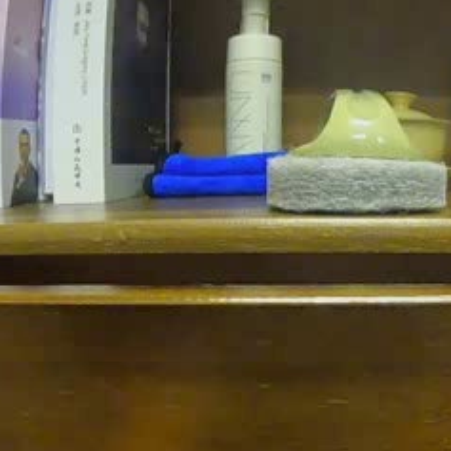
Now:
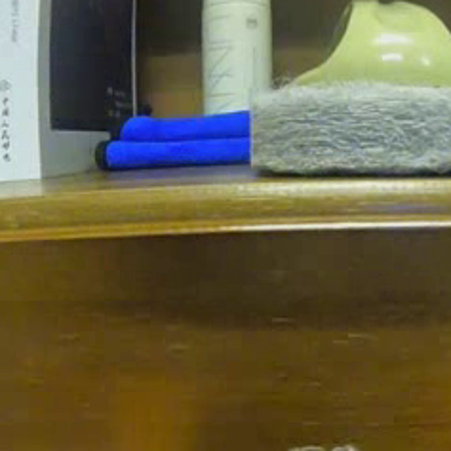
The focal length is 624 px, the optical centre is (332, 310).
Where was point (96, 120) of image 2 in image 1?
[143, 155]
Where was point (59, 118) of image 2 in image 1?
[118, 155]
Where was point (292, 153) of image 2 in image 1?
[292, 198]
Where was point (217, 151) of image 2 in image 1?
[240, 185]
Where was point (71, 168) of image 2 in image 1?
[124, 194]
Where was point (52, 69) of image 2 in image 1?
[112, 116]
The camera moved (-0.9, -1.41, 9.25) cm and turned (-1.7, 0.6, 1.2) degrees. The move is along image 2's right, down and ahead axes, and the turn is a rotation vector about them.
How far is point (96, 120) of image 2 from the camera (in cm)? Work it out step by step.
In image 1: (143, 155)
Lens distortion: too large to triangulate
Depth by eye ~ 32.3 cm
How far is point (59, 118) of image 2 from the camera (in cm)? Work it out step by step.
In image 1: (118, 155)
Lens distortion: too large to triangulate
Depth by eye ~ 27.3 cm
